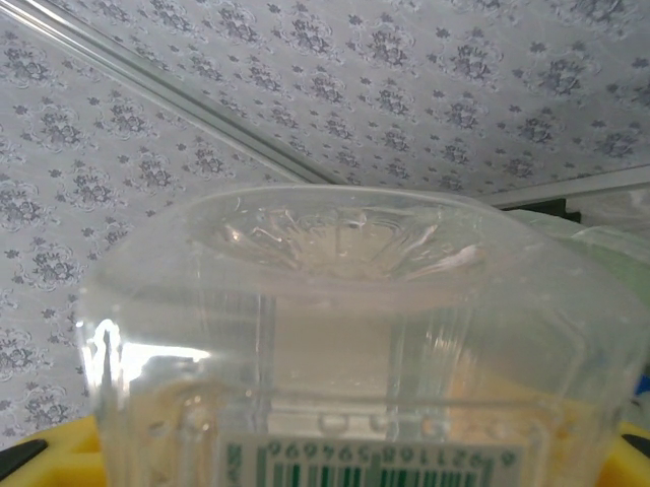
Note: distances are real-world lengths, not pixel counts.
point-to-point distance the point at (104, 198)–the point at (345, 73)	14.6 inches
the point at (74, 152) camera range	21.1 inches
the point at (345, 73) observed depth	18.6 inches
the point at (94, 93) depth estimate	21.8 inches
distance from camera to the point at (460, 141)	20.8 inches
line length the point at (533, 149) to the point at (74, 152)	23.9 inches
